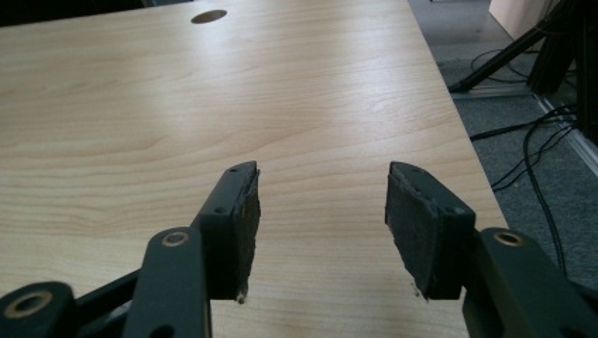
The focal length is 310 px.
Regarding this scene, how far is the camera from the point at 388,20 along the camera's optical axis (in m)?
0.31

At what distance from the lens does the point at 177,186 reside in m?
0.18

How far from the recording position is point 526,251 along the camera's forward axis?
0.06 meters

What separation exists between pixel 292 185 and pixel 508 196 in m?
1.07

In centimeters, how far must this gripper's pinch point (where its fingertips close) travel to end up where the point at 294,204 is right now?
5.0

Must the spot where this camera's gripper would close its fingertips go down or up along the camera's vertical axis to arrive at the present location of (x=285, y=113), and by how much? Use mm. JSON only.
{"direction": "up", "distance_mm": 46}

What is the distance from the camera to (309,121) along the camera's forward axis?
20.9 cm

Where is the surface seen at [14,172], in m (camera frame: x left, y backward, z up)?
(0.203, -0.218, -0.003)

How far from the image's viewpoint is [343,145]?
0.614 ft

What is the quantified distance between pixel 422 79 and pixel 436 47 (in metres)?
1.73

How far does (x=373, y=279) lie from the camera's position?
12.6cm

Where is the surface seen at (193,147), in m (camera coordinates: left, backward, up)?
(0.071, -0.208, 0.015)

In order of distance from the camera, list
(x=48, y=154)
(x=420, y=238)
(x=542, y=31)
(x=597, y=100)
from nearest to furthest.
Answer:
(x=420, y=238), (x=48, y=154), (x=597, y=100), (x=542, y=31)

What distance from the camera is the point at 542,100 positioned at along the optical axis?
1284mm

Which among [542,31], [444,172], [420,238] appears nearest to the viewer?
[420,238]

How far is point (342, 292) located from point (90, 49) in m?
0.43

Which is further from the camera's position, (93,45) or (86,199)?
(93,45)

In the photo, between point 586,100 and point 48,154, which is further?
point 586,100

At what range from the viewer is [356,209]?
0.500 feet

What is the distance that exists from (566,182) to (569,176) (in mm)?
30

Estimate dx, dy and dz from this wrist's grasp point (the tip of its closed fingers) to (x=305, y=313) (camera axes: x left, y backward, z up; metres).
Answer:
(0.006, -0.008, -0.050)

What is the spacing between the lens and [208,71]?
28.9 cm

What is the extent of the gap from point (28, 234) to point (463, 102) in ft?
4.98

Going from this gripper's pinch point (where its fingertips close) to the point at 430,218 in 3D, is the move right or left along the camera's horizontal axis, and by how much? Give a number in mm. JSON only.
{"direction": "right", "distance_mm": 23}

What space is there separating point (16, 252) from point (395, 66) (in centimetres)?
27.4

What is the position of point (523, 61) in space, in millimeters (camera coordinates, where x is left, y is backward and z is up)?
(-1088, -1467, 519)

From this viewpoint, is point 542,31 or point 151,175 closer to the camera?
point 151,175
